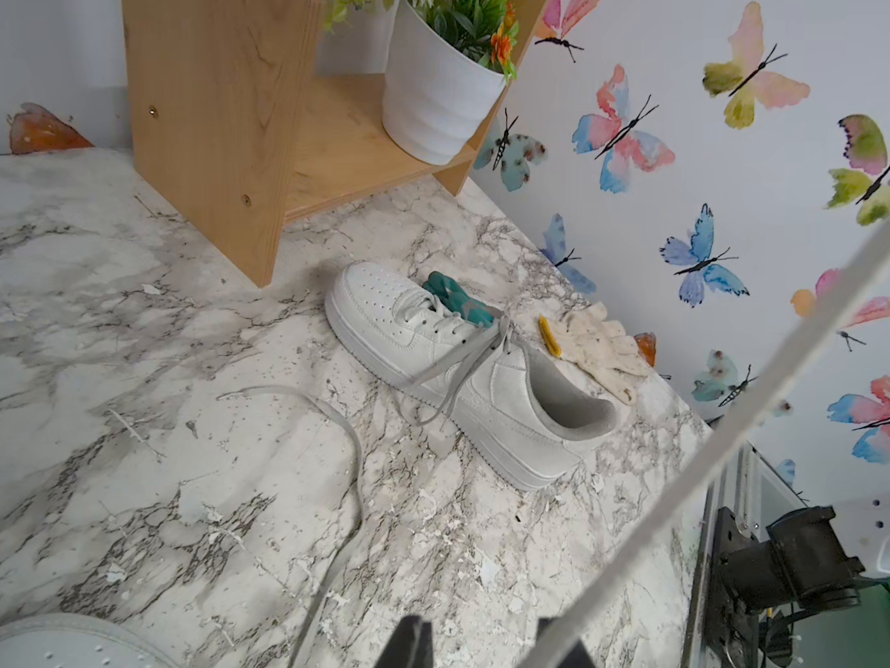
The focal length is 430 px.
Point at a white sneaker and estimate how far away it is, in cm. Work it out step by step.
Pixel: (466, 369)
Edge pixels: (345, 268), (582, 459)
Size in the image = sqrt((582 - 345)**2 + (459 - 268)**2) = 304 px
Physical size ~ 26.6 cm
Depth = focal length * physical size / size in the image = 430 * 26.6 / 304 = 37.6 cm
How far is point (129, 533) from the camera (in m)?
0.260
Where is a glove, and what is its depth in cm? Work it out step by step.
Pixel: (590, 339)
Edge pixels: (563, 319), (646, 376)
Size in the image = sqrt((646 - 563)**2 + (376 - 319)**2) = 101 px
Physical size ~ 16.1 cm
Depth = focal length * physical size / size in the image = 430 * 16.1 / 101 = 68.5 cm
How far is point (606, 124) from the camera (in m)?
0.657
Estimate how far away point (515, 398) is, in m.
0.366
